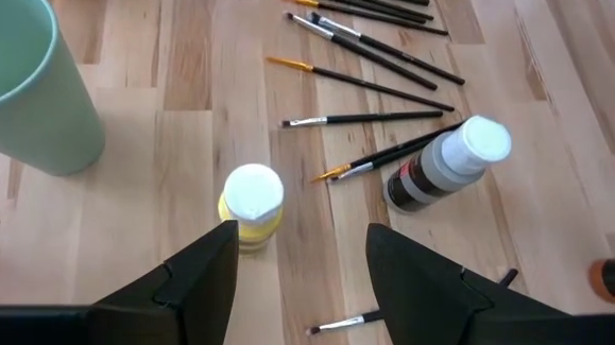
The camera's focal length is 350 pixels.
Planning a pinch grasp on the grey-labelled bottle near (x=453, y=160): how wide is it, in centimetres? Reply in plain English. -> The grey-labelled bottle near (x=453, y=160) is roughly 3.3 centimetres across.
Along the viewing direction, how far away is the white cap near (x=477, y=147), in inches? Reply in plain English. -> The distance between the lens and the white cap near (x=477, y=147) is 7.1 inches.
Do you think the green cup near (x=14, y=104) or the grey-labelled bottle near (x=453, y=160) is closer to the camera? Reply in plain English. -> Of the green cup near (x=14, y=104) and the grey-labelled bottle near (x=453, y=160), the shallower in depth is the green cup.
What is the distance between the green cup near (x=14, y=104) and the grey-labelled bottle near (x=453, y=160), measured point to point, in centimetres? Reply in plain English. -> Straight-line distance, the green cup near (x=14, y=104) to the grey-labelled bottle near (x=453, y=160): 22.4 centimetres.
